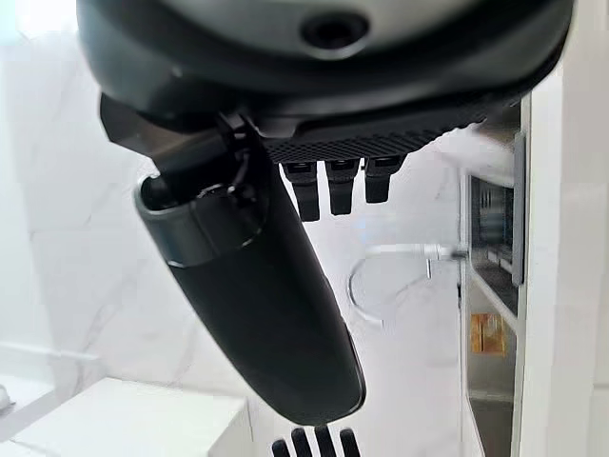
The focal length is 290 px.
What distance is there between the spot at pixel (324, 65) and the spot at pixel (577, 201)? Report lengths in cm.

approx 32.5 cm

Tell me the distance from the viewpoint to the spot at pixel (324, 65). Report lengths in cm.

About 4.6 cm from the camera.

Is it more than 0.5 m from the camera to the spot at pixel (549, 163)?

No.

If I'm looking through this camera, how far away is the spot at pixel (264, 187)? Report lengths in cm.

Around 6.2 cm.

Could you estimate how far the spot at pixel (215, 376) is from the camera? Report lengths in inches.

It's 41.3 in away.

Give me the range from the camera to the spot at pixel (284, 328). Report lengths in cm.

Around 6.9 cm.

